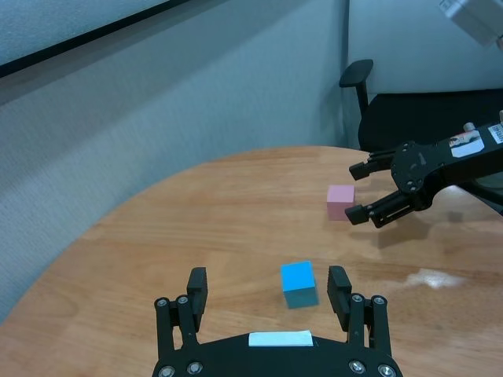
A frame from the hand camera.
I'm curious how wide the blue block at 297,276 is.
Answer: 3.0 cm
Tell me if the pink block at 341,194 is wider than 1 cm.
Answer: yes
I need the length of the pink block at 341,194.
Answer: 4.1 cm
Camera distance of the pink block at 341,194?
Answer: 36.1 cm
